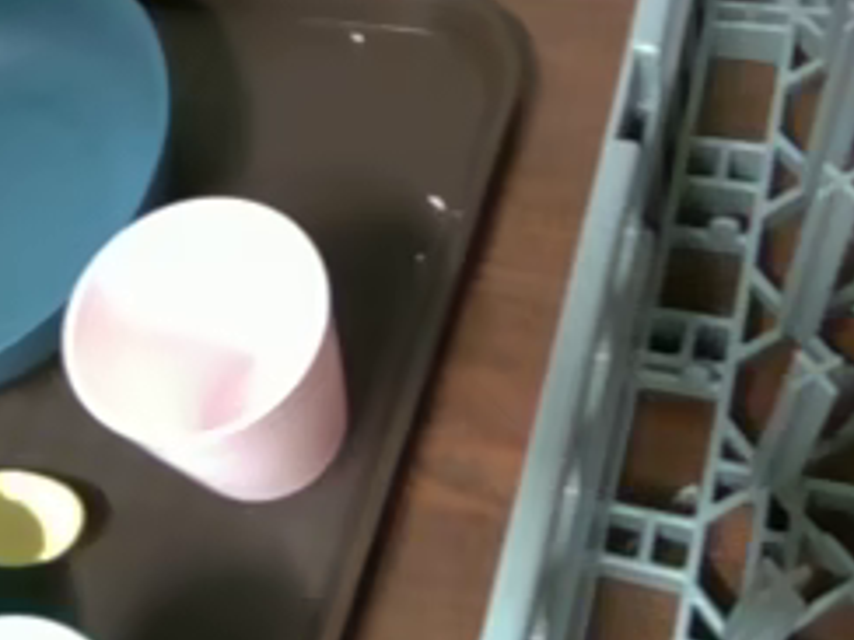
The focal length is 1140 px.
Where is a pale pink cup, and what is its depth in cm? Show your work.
Position in the image: (201, 323)
Edges: (162, 459), (282, 218)
Size in the image = sqrt((282 - 162)**2 + (459 - 218)**2) = 269 px
True size ~ 7.7 cm
Depth = focal length * true size / size in the image = 1140 * 7.7 / 269 = 32.6 cm
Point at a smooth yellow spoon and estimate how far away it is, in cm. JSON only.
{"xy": [12, 512], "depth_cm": 39.1}
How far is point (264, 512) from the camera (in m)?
0.38
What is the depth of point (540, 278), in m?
0.39
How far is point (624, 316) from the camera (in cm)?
31.6
